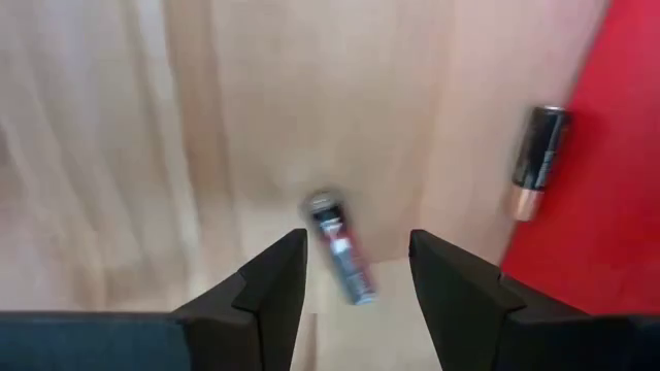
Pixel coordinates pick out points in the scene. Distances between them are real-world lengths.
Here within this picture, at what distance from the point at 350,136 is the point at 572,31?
108mm

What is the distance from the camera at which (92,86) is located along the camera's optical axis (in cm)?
10.0

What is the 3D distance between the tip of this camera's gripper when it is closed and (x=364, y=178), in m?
0.04

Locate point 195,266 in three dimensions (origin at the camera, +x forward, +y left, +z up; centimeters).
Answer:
(13.6, 5.6, -3.2)

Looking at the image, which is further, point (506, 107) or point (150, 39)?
point (506, 107)

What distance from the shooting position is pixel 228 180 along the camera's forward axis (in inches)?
4.95

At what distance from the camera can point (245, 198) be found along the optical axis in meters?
0.13

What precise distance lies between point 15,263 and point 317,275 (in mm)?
112

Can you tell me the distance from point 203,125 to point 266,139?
0.073 feet

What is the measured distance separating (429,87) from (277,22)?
0.07 meters

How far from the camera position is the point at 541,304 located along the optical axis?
2.41 inches

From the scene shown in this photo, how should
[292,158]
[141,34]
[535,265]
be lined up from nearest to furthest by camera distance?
[141,34] → [292,158] → [535,265]

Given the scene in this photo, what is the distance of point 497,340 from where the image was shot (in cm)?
6.1

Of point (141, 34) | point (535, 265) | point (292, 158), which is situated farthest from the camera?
point (535, 265)

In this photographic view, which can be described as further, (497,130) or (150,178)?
(497,130)

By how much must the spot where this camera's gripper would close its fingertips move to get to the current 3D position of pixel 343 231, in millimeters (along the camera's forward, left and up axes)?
(38, 5, 0)

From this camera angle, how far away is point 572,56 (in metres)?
0.15

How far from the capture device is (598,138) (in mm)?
124

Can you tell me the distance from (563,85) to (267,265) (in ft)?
0.52

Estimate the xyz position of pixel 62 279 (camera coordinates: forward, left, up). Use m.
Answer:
(0.120, 0.098, -0.033)

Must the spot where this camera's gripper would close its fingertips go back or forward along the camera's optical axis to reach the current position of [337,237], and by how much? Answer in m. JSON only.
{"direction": "forward", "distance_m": 0.038}

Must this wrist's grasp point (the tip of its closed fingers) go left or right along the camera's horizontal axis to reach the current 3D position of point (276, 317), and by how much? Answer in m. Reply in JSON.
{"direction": "left", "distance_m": 0.021}

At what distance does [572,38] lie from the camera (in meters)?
0.14

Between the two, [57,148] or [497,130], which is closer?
[57,148]

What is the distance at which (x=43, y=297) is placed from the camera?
0.396ft

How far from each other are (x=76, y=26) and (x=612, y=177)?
7.04 inches

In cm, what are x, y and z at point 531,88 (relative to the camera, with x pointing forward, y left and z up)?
(15.3, -9.2, 4.6)
